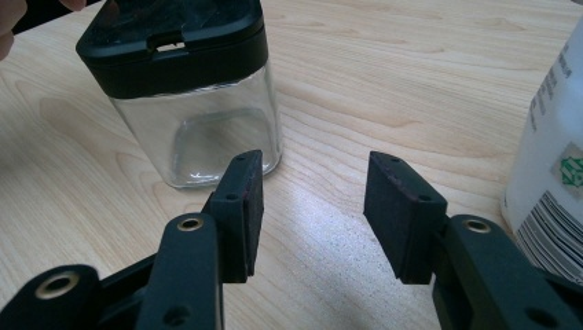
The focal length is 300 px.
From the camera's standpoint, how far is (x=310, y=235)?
0.144 m

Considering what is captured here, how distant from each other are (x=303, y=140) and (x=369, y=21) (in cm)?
17.6

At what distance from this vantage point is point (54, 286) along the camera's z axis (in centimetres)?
5.6

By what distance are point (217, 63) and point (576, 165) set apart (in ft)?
0.392

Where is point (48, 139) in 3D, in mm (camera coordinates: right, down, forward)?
(-178, -19, 218)

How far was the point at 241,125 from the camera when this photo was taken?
14.1 centimetres

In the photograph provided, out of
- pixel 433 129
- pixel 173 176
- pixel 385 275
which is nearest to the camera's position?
pixel 385 275

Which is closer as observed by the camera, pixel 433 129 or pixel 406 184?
pixel 406 184

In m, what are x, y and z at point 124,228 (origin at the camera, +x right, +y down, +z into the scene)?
(-0.088, 0.034, 0.158)

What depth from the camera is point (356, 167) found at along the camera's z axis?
0.170 meters

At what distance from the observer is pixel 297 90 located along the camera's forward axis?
8.90 inches

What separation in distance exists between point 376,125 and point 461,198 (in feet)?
0.220

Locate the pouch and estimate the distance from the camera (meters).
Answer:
[557, 158], 0.091 meters

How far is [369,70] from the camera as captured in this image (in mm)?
233

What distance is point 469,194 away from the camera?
0.150 metres

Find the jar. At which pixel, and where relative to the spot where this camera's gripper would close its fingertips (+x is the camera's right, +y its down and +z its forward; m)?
(186,88), offset (-0.050, -0.039, 0.005)

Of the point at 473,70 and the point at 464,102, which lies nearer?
the point at 464,102

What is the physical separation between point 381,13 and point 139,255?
30.0cm

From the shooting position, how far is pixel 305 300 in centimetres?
12.5
